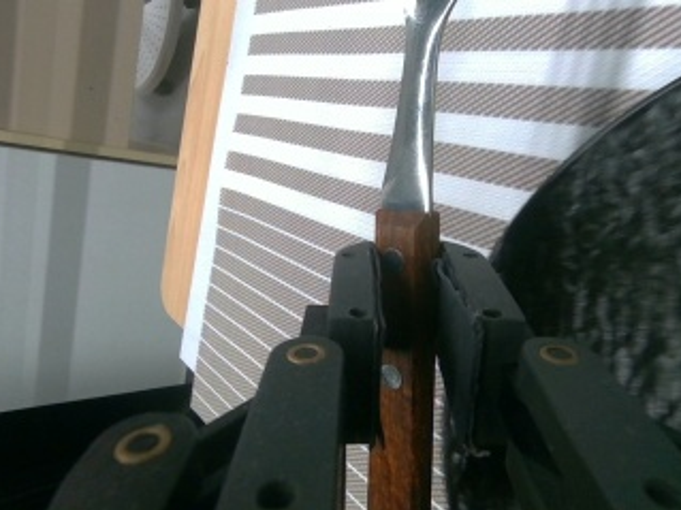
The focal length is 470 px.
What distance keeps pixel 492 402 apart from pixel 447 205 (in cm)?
10.9

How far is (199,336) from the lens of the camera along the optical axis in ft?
1.02

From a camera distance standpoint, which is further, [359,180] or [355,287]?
[359,180]

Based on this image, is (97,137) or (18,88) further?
(97,137)

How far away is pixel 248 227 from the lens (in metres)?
0.27

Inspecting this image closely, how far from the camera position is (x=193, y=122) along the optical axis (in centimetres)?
36.2

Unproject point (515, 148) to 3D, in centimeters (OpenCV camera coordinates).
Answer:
(5.9, -3.6, 15.4)

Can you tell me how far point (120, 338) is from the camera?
1.31m

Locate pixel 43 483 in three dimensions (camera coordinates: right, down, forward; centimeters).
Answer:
(-63.7, 49.1, 101.3)

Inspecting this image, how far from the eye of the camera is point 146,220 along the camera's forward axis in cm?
130.1

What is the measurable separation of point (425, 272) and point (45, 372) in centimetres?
138.0

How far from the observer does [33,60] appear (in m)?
1.08

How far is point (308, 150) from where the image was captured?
0.23m

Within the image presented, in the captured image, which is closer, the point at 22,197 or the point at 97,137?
the point at 22,197

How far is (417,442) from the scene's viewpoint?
92 mm

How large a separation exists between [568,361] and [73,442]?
1.31 m

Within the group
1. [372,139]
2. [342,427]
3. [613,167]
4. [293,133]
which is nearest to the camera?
[342,427]

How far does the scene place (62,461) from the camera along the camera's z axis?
3.588 ft

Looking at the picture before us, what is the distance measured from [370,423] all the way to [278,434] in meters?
0.03

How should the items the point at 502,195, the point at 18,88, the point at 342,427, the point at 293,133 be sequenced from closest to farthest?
the point at 342,427 < the point at 502,195 < the point at 293,133 < the point at 18,88

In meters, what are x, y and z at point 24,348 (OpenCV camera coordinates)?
(-0.775, 0.231, 1.162)

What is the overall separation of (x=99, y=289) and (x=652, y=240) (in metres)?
1.35
